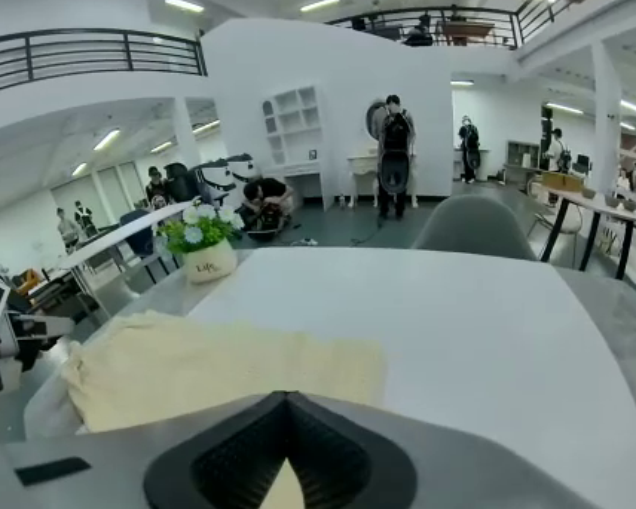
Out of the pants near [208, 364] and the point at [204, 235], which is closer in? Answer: pants near [208, 364]
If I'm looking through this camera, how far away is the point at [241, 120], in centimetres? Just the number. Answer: 381.8
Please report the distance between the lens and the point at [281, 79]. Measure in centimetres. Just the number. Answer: 328.7
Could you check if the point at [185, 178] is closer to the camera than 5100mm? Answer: yes
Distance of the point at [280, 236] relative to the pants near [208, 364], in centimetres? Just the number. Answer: 258.3
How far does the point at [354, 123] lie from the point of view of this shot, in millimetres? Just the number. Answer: 3359
